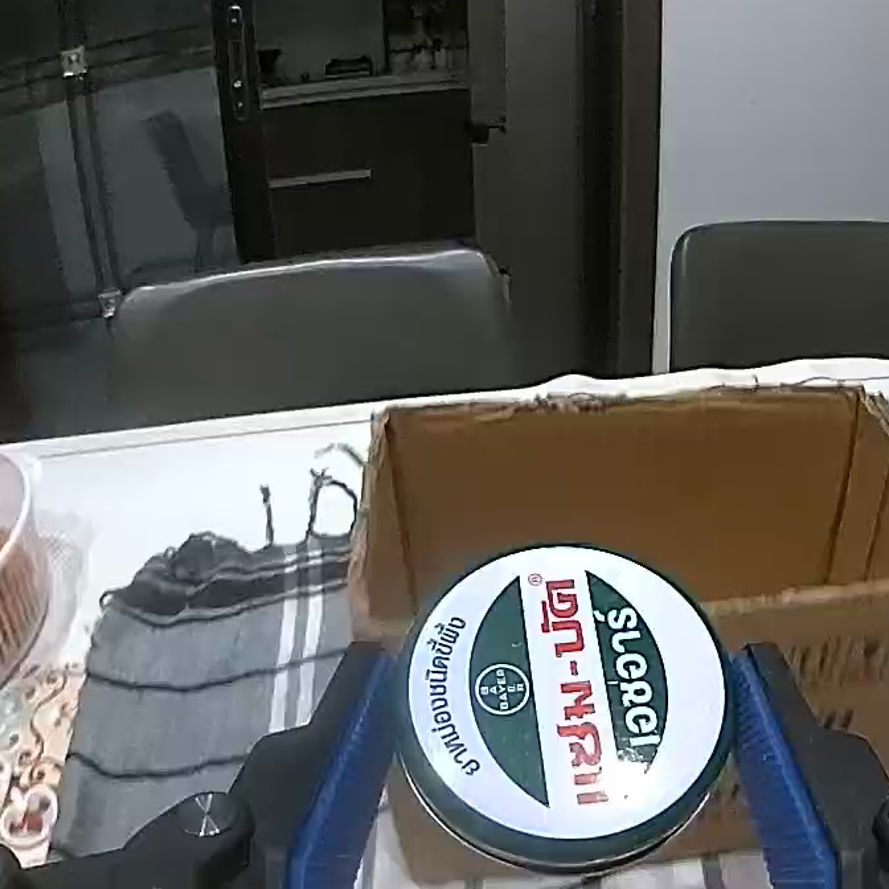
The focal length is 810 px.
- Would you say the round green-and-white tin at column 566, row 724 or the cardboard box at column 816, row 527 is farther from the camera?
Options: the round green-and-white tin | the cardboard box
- the cardboard box
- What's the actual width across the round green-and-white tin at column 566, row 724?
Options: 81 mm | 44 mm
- 44 mm
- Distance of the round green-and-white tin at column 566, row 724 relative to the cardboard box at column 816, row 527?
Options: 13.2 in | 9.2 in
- 13.2 in
